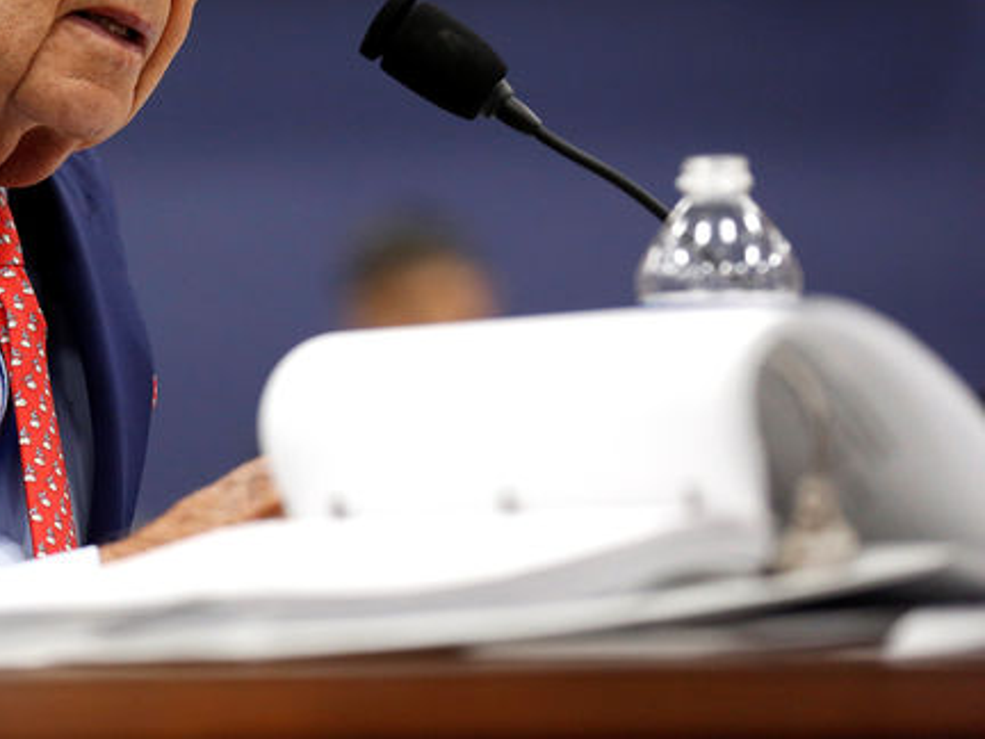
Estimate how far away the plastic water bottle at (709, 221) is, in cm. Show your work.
Endpoints: (635, 275), (804, 275)
True span: about 6.5 cm
Span in the image = 804 - 635 = 169 px
Focal length: about 8690 px
Depth = focal length * true span / span in the image = 8690 * 6.5 / 169 = 334.2 cm
